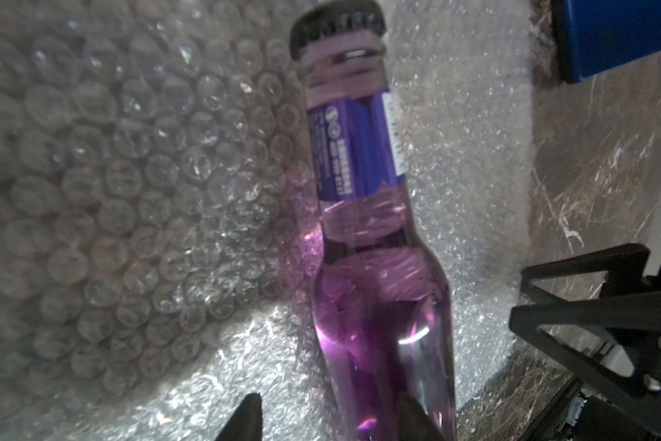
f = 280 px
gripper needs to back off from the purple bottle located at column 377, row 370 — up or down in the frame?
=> down
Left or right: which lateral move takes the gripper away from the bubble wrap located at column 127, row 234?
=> right
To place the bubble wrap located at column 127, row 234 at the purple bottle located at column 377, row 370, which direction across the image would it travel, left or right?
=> right
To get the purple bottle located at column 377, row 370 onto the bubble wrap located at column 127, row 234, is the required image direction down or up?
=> up
